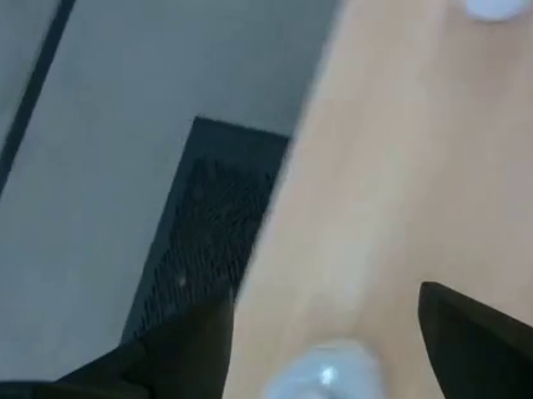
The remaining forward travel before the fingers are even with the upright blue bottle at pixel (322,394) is 34 mm.
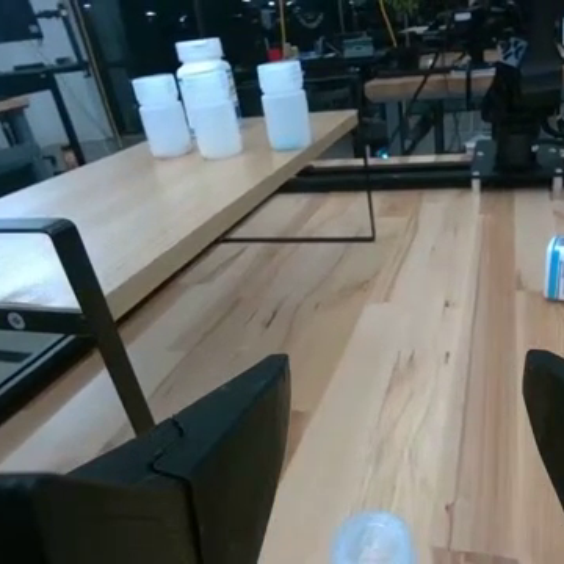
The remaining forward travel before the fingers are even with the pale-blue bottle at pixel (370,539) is 48 mm.
